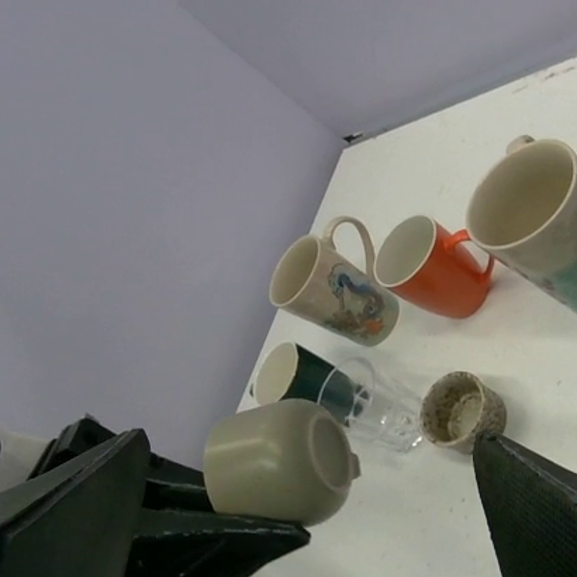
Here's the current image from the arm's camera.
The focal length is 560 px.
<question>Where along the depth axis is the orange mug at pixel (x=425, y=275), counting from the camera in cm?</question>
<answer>52.4 cm</answer>
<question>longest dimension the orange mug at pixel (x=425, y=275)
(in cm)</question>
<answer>11.7 cm</answer>
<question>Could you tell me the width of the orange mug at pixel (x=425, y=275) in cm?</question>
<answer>7.7 cm</answer>
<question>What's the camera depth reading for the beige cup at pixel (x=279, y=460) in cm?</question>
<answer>24.1 cm</answer>
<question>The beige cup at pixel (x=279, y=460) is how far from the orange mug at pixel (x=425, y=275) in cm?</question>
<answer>32.9 cm</answer>
